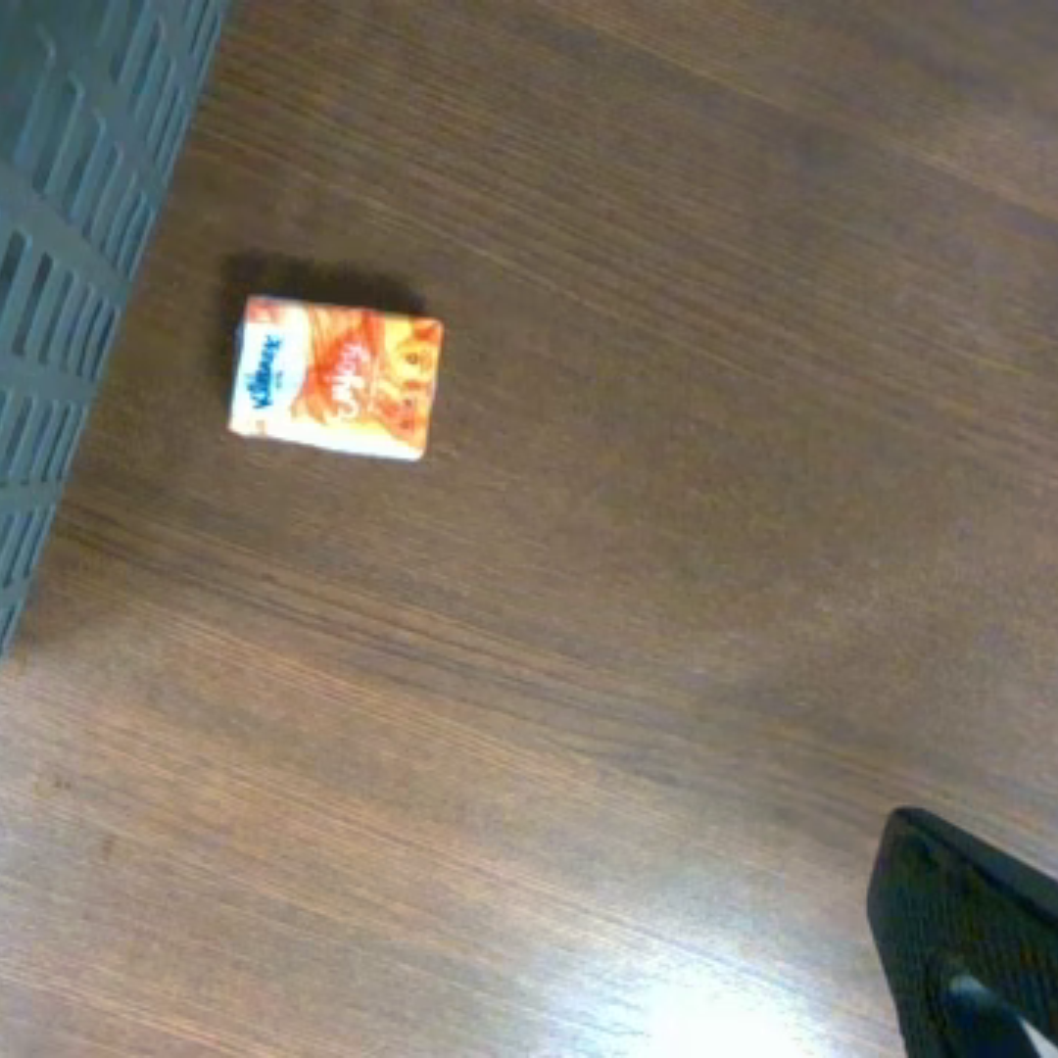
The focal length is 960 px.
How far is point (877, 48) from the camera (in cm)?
38.3
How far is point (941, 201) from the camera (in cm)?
38.6
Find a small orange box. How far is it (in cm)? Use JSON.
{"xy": [333, 386], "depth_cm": 35.8}
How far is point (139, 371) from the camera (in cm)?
38.4
